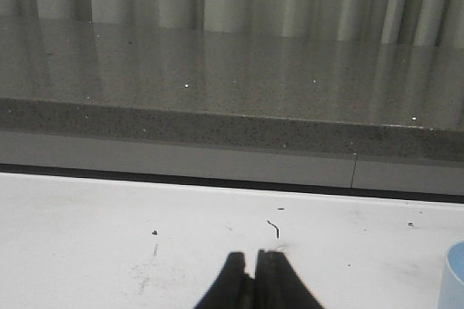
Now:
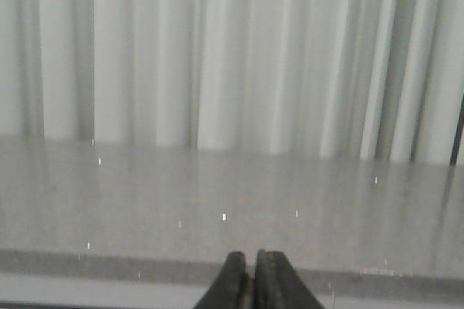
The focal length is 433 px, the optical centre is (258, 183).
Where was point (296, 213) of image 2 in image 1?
[313, 81]
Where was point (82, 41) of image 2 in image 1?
out of view
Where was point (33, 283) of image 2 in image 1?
[30, 138]
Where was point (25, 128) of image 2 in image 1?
[16, 6]
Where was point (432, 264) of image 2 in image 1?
out of view
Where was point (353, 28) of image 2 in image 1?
out of view
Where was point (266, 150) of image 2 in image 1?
[278, 32]
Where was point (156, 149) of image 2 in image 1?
[158, 29]
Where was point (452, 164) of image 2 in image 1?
out of view
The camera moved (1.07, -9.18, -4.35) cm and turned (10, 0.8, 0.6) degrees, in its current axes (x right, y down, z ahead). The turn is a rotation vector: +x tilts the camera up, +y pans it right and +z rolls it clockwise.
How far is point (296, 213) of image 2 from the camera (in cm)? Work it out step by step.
Match in image 1: (313, 81)
Lens distortion: small
Corrected for the turn = (313, 81) rotated by (-10, -0.8, -0.6) degrees = (305, 158)
Parallax in y = 158 − 213 = -55 px
Pixels from centre = 158 − 183 = -25 px
Depth = (focal length × move down − pixels from centre × move ahead) ÷ parallax = (433 × (-9.18) − (-25) × (-4.35)) ÷ (-55) = (-3974.94 − 108.75) ÷ (-55) = -4083.69 ÷ (-55) = 74.2 cm
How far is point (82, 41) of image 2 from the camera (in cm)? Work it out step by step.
Match in image 1: out of view, so can't triangulate
Estimated depth ≈ 112.7 cm
